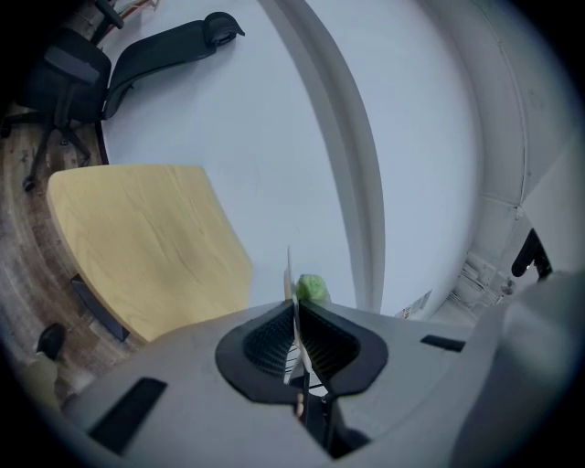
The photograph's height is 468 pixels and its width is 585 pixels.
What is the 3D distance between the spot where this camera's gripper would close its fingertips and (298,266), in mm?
814

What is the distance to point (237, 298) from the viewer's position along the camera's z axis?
1.701 feet

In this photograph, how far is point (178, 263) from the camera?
0.29 metres

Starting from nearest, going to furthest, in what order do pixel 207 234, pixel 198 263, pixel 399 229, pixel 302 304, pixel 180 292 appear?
pixel 302 304, pixel 180 292, pixel 198 263, pixel 207 234, pixel 399 229

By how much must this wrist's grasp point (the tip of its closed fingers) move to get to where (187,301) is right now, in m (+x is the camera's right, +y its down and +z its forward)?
(-0.278, 0.115, 0.162)

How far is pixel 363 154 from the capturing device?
0.60 metres

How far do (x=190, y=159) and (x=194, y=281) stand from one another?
0.60 metres

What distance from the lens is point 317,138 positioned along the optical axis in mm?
621

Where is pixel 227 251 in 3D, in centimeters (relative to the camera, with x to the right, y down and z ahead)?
(-31.4, 8.2, 58.8)

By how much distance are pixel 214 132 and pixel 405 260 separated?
5.078 feet

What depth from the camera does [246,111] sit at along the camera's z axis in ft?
1.67

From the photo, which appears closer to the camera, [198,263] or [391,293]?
[198,263]

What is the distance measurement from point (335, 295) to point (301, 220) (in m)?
0.76

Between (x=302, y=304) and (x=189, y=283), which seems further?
(x=189, y=283)

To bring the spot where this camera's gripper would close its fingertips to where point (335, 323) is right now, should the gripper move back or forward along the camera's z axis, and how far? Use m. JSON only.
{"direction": "back", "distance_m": 0.041}

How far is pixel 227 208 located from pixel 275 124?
49.0 cm

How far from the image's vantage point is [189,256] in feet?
1.11

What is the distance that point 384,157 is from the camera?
57.7cm

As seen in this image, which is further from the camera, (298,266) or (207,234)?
(298,266)

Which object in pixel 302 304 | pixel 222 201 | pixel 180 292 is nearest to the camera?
pixel 302 304

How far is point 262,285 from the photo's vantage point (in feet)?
3.02

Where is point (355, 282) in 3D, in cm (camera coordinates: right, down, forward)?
(50.8, 42.4, 109.9)

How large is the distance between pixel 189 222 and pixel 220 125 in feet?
1.64

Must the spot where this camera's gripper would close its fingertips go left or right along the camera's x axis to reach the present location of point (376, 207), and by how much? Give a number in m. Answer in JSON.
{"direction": "right", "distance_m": 0.434}

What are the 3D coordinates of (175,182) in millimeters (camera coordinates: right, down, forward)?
(-387, -165, 342)

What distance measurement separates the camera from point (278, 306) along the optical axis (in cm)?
9.3

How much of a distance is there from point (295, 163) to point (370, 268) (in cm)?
96.0
